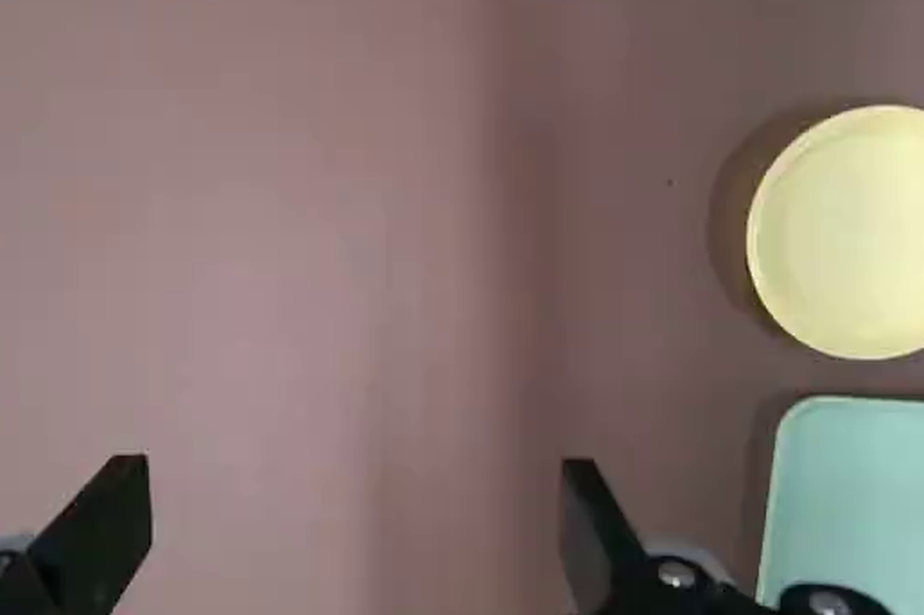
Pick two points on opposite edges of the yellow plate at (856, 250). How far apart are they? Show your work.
Physical size ~ 18.3 cm
Opposite edges: (856, 110), (856, 357)
Size in pixels = 357 - 110 = 247 px
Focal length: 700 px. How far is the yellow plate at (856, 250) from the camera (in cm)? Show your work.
Depth = focal length * physical size / size in pixels = 700 * 18.3 / 247 = 51.9 cm
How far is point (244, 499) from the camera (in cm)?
56.0
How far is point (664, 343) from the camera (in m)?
0.533
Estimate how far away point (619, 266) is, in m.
0.527
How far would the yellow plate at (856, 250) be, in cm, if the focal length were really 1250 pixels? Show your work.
Depth = focal length * physical size / size in pixels = 1250 * 18.3 / 247 = 92.6 cm
